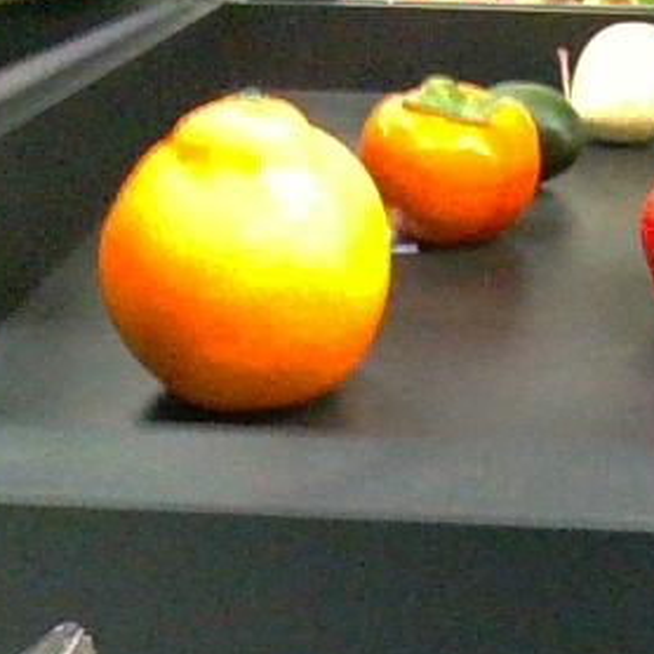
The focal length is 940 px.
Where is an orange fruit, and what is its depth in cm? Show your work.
Location: (245, 234)
Edge pixels: (144, 154), (353, 364)
Apparent span = √((353 - 144)² + (364 - 154)²) = 296 px
Physical span ≈ 8.4 cm
Distance = focal length · physical span / apparent span = 940 · 8.4 / 296 = 26.7 cm
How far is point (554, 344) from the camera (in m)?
0.35
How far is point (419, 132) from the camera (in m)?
0.42
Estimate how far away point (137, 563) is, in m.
0.15
